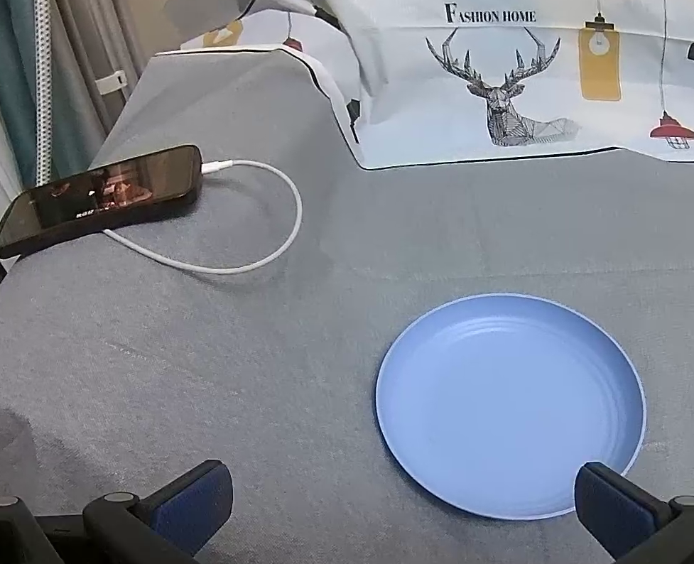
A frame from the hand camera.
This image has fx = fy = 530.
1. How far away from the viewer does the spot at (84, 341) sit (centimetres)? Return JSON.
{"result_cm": 27.3}
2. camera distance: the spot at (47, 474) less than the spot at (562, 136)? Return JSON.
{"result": true}
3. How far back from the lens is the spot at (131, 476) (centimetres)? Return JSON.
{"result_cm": 23.8}
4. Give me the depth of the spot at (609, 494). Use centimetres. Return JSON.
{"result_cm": 10.5}
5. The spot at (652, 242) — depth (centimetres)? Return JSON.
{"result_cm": 48.2}
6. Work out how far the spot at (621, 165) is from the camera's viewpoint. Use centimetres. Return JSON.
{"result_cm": 58.1}
